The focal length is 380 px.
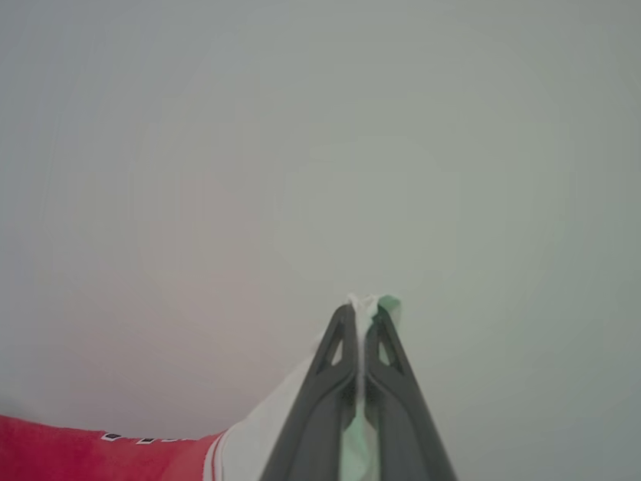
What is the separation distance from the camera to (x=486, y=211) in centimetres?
19.6

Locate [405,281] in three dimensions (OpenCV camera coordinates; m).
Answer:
(0.047, 0.023, 0.205)

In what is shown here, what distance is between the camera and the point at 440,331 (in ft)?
0.68

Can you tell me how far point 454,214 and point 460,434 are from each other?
13.6 centimetres

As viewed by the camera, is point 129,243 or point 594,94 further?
point 129,243

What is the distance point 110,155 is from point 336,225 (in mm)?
152

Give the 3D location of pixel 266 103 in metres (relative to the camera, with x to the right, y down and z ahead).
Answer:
(-0.031, -0.078, 0.225)

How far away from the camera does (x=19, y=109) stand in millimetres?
273

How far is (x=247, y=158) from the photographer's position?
0.23 metres

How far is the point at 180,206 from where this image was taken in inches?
9.43

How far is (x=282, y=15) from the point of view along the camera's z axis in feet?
0.76

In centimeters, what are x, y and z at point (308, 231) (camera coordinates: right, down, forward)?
(-0.6, -0.5, 21.9)

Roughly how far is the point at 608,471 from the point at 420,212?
197 mm

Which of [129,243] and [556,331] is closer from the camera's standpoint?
[556,331]

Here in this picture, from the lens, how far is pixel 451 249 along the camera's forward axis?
19.8 cm

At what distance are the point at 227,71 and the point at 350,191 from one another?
10.6 centimetres

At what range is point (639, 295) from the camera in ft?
0.66

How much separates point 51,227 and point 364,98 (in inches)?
8.95

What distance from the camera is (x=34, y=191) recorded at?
27.1 centimetres

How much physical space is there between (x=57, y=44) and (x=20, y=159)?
0.08 metres

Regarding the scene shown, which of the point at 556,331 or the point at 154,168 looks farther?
the point at 154,168
